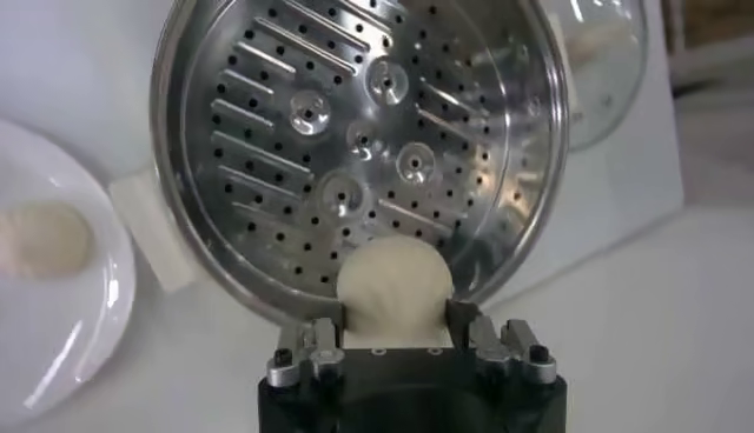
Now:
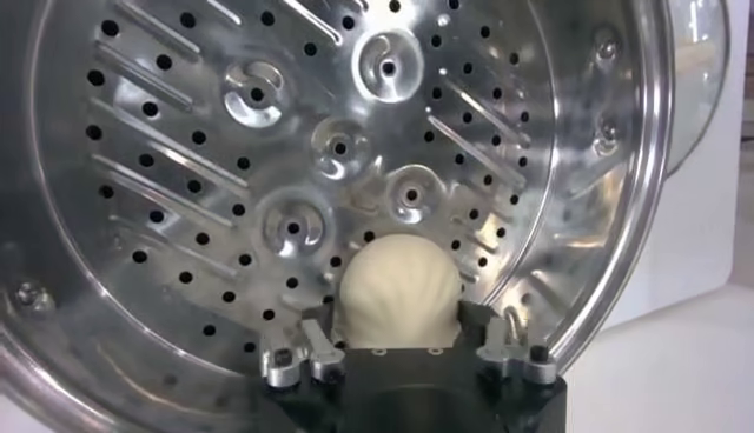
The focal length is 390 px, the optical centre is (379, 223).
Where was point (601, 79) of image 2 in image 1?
[524, 67]
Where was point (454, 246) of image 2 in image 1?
[448, 194]
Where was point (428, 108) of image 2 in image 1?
[417, 104]
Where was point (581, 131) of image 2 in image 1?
[520, 102]
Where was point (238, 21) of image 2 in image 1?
[293, 70]
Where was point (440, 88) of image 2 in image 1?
[423, 90]
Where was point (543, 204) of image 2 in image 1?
[505, 156]
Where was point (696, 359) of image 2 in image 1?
[658, 265]
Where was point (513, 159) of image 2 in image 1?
[479, 129]
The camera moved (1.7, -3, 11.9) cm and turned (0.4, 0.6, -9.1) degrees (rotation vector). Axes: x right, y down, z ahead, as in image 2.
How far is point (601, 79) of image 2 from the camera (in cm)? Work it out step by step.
Match in image 1: (524, 67)
Lens distortion: small
Corrected for the turn = (524, 67) rotated by (-0.4, -0.6, 9.1) degrees = (541, 95)
Parallax in x = 541 - 601 = -60 px
Pixels from centre = 541 - 379 = 162 px
Depth = (focal length * move right - pixels from centre * move ahead) / parallax = (390 * 1.7 - 162 * 11.9) / (-60) = (663 - 1927.8) / (-60) = -1264.8 / (-60) = 21.1 cm
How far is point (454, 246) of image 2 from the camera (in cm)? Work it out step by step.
Match in image 1: (448, 194)
Lens distortion: small
Corrected for the turn = (448, 194) rotated by (-0.4, -0.6, 9.1) degrees = (447, 208)
Parallax in y = 208 - 246 = -38 px
Pixels from centre = 208 - 223 = -15 px
Depth = (focal length * move down - pixels from centre * move ahead) / parallax = (390 * (-3) - (-15) * 11.9) / (-38) = (-1170 - (-178.5)) / (-38) = -991.5 / (-38) = 26.1 cm
